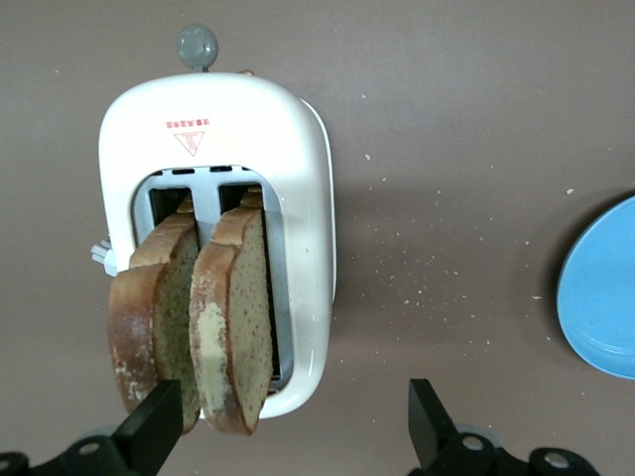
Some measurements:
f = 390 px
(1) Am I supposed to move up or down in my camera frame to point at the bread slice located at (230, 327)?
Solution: Up
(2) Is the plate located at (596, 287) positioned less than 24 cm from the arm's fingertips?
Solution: No
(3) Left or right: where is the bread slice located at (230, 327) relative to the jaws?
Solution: Left
